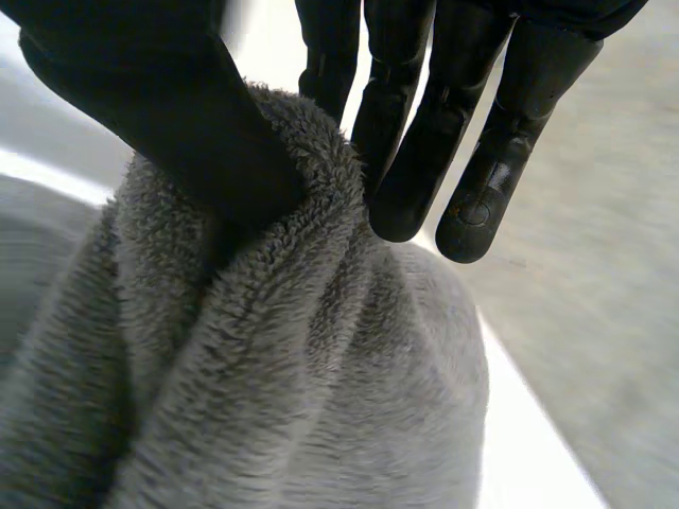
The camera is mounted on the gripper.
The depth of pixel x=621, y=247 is 59.1 centimetres.
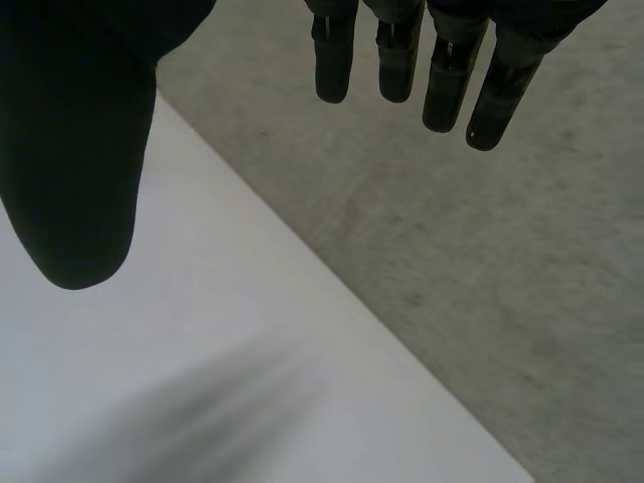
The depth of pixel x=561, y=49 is 54.8 centimetres.
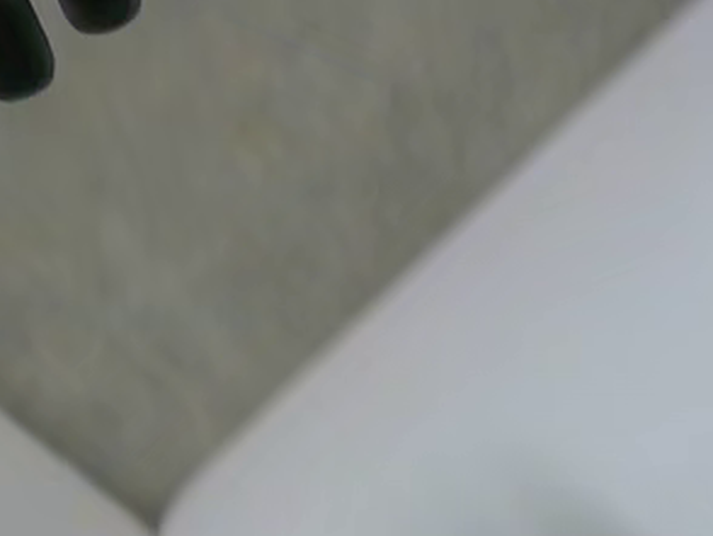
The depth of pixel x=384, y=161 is 70.5 centimetres.
